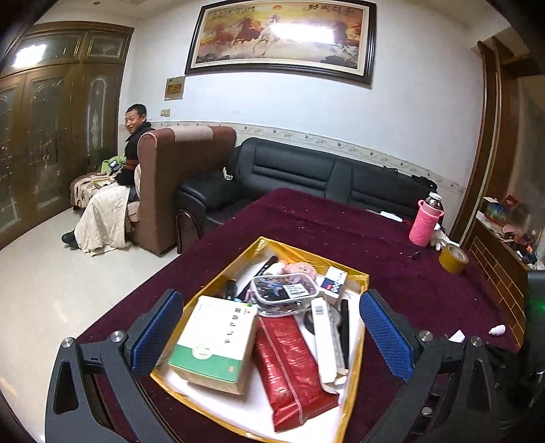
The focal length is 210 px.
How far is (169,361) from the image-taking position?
15.9 centimetres

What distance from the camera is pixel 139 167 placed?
118.6 centimetres

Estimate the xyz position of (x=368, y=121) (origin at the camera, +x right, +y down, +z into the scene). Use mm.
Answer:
(829, -928, 1497)

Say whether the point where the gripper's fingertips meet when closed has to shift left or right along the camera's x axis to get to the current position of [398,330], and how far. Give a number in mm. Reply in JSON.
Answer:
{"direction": "right", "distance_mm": 54}

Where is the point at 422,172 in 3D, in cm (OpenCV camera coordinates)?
(136.7, -51.2, 149.8)

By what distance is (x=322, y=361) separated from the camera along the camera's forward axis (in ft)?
0.67

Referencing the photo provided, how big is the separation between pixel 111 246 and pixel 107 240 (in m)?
0.07

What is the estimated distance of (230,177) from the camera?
5.537 ft

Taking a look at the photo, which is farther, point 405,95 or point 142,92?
point 142,92

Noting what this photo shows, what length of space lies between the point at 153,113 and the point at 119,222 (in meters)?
1.62

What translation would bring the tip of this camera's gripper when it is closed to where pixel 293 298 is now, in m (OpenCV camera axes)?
(0.031, 0.062, 0.154)

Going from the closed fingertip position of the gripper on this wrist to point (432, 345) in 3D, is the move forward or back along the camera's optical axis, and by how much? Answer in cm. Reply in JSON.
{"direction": "back", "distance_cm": 7.7}

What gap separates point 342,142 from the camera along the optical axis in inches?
65.00

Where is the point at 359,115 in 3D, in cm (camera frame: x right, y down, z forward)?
(75.8, -98.3, 149.8)

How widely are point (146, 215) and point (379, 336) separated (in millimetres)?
1566

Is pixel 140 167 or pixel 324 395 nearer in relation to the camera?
pixel 324 395

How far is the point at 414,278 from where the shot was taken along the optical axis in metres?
0.43

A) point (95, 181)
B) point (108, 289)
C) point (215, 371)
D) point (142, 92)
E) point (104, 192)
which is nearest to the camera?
point (215, 371)

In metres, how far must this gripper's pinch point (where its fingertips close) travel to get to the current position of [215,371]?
0.12

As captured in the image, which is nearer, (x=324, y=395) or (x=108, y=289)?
(x=324, y=395)

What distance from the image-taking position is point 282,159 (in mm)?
1616

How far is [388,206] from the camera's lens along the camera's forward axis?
1.48 meters

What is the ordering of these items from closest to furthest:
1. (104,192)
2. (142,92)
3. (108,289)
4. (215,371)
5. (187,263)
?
1. (215,371)
2. (187,263)
3. (108,289)
4. (104,192)
5. (142,92)

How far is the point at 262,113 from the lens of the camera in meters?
1.75

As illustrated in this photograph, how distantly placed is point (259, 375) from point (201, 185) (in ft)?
4.49

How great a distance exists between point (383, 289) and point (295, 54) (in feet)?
6.51

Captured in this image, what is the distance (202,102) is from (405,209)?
221.2 centimetres
